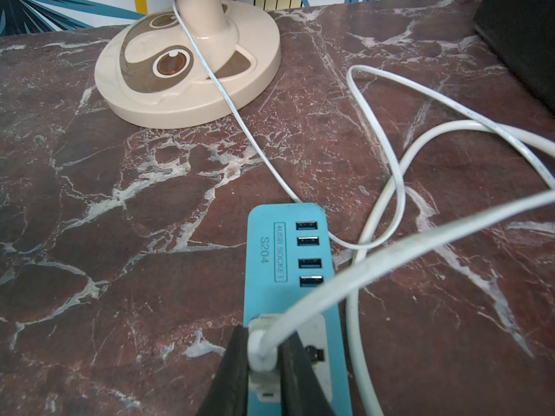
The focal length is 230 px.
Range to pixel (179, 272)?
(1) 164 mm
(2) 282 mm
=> 1
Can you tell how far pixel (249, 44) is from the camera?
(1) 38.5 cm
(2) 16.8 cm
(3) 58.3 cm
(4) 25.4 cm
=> 4
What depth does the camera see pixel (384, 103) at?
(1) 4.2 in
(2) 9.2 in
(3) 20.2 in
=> 2
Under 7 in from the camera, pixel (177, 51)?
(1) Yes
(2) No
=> 2
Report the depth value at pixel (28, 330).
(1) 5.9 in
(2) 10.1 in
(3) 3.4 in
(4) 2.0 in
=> 1
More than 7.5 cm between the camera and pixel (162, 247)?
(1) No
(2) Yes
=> 2
